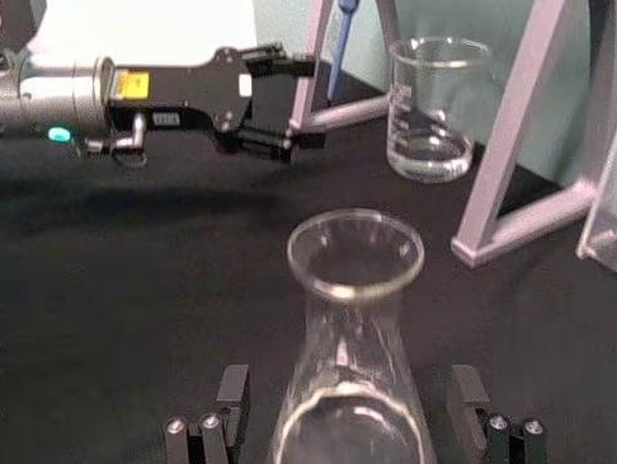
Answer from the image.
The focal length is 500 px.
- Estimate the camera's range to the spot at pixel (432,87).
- Relative to the camera, the spot at pixel (432,87) sits at a depth of 42.9 cm.
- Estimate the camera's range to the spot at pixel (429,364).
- Relative to the camera, the spot at pixel (429,364) sits at a depth of 30.6 cm.
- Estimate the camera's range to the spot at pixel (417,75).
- Relative to the camera, the spot at pixel (417,75) sits at a depth of 42.8 cm.
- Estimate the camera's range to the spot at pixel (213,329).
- Relative to the camera, the spot at pixel (213,329) sits at a depth of 33.8 cm.
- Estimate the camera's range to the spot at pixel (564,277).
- Relative to the camera, the spot at pixel (564,277) sits at a depth of 36.3 cm.
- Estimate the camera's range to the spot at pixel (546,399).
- Relative to the camera, the spot at pixel (546,399) sits at a depth of 28.1 cm.
